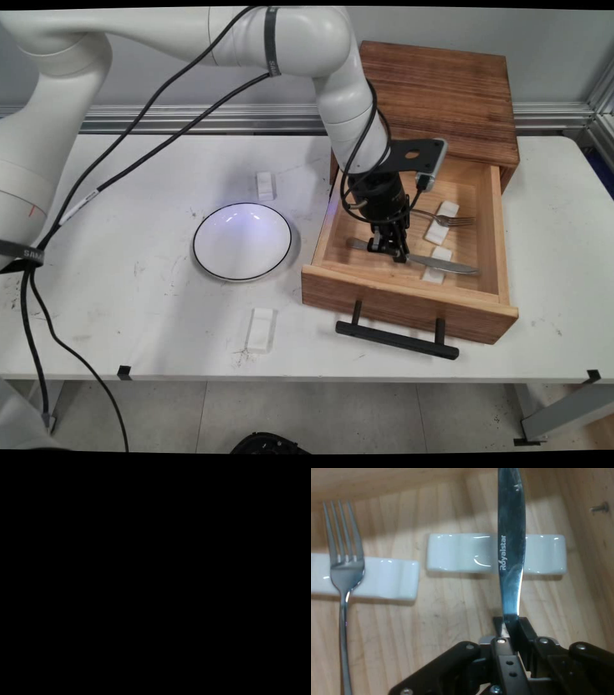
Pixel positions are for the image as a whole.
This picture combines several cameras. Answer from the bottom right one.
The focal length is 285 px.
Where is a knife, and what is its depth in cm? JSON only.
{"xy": [510, 549], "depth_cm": 17.8}
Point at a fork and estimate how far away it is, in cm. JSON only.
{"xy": [343, 562], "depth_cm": 25.4}
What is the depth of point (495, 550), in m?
0.253
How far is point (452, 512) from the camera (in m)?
0.264
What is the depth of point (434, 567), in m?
0.253
